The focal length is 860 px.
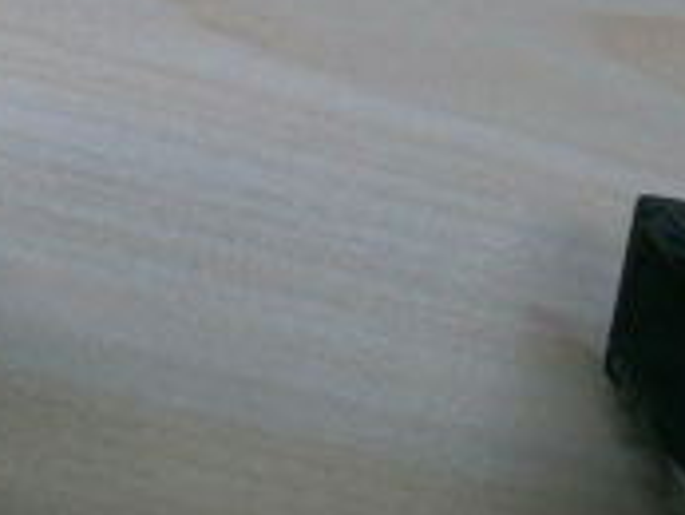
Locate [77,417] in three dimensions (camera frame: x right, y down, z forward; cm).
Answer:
(-3.1, 1.9, 9.8)

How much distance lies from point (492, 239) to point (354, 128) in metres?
0.02

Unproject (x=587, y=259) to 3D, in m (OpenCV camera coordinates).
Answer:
(0.030, 0.000, 0.119)

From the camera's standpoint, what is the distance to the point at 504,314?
114 mm

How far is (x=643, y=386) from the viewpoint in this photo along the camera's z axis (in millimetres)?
93

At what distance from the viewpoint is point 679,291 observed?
0.09 metres

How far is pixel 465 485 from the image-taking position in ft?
0.34

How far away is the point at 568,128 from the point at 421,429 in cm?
4.8

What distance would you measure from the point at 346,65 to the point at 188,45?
0.02 meters

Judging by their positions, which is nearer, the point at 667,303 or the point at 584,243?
the point at 667,303

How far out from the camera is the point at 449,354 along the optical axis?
0.11 meters

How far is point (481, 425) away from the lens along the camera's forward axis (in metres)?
0.11

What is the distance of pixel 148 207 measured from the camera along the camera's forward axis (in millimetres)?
110

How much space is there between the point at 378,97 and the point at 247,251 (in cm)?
3.0

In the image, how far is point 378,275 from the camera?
112 mm

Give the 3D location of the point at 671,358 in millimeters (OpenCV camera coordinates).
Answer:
(29, 9, 88)

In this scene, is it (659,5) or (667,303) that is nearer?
(667,303)

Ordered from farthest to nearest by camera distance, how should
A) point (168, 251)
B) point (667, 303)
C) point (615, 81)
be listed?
point (615, 81)
point (168, 251)
point (667, 303)

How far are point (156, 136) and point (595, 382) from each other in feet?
0.20

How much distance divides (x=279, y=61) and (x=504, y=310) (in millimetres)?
45

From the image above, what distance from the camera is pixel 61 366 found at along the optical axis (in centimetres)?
10.0

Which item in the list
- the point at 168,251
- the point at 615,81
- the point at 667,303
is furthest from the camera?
the point at 615,81

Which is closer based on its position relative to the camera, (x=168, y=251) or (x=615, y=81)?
(x=168, y=251)
